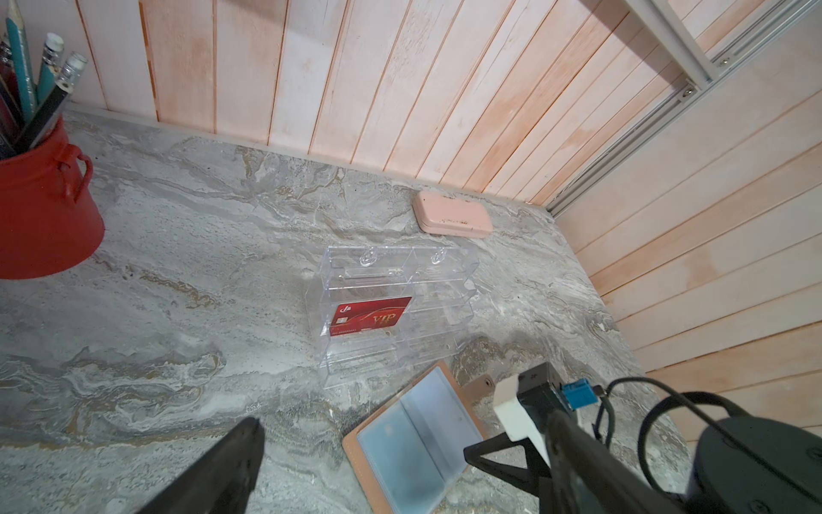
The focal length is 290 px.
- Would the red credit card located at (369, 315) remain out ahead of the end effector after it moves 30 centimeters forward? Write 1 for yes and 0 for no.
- 0
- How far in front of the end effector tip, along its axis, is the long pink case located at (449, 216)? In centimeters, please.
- 42.0 centimeters
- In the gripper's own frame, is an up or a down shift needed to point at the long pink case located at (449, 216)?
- down
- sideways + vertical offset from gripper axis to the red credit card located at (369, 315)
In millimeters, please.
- 36 millimeters left and 96 millimeters down
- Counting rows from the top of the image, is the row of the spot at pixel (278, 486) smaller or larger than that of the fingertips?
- larger
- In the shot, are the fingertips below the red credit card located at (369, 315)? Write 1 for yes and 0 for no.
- 1
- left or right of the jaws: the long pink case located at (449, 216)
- right
